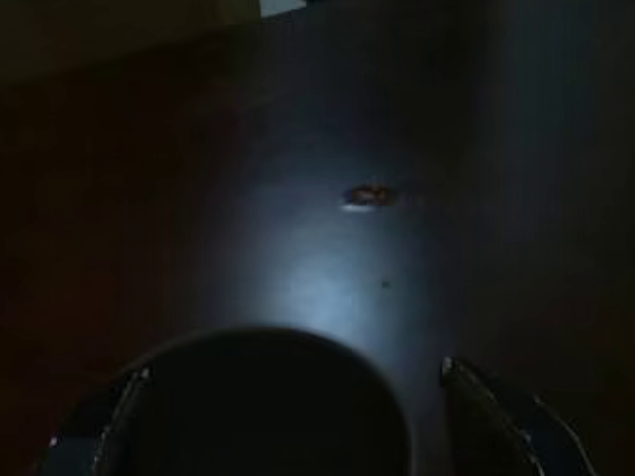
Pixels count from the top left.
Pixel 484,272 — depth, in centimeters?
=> 35.1
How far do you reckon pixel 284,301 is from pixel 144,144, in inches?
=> 6.5
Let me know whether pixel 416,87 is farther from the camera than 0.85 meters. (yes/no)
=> No.
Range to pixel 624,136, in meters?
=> 0.435
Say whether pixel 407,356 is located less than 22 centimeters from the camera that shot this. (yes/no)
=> No.
